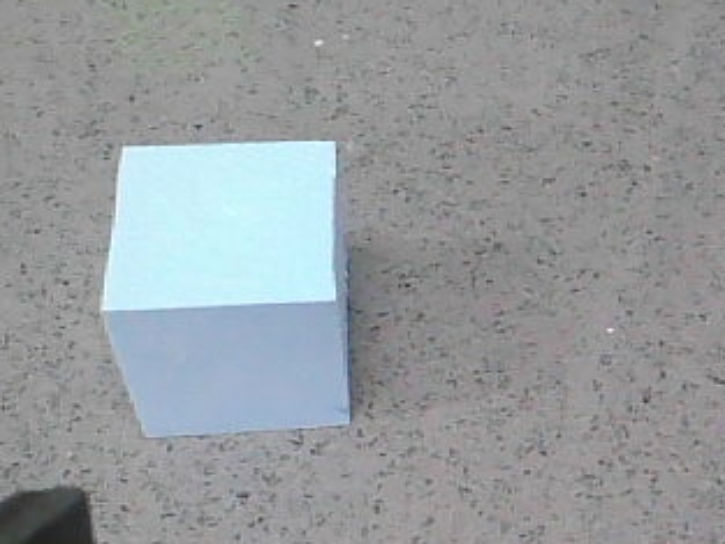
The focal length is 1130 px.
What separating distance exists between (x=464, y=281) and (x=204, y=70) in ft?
0.479

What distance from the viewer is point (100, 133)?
1.421ft

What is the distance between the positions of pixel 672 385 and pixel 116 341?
165 mm

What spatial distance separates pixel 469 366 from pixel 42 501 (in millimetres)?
266

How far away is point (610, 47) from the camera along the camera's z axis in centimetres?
45.4

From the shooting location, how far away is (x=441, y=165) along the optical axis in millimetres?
414

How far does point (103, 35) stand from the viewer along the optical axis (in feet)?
1.543

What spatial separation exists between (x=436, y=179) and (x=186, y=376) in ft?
0.432

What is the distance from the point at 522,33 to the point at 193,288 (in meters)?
0.218

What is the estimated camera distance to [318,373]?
0.322m

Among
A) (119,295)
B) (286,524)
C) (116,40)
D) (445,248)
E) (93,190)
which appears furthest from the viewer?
(116,40)

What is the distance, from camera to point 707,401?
34.0 cm

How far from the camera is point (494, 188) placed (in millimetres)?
405

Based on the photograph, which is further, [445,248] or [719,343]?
[445,248]

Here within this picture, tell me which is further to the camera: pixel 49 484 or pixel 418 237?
pixel 418 237

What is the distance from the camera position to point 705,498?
12.55 inches

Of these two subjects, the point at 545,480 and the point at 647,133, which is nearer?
the point at 545,480

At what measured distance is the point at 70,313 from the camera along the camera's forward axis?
0.378m

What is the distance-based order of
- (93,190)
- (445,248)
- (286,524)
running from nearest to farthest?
(286,524) → (445,248) → (93,190)

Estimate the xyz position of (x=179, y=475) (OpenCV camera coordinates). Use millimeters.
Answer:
(-52, 59, 336)

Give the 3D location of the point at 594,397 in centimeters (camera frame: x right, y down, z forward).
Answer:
(7.1, 3.9, 34.4)

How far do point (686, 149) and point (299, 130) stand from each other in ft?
0.473

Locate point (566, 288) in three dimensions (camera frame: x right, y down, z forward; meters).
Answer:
(0.068, 0.005, 0.374)
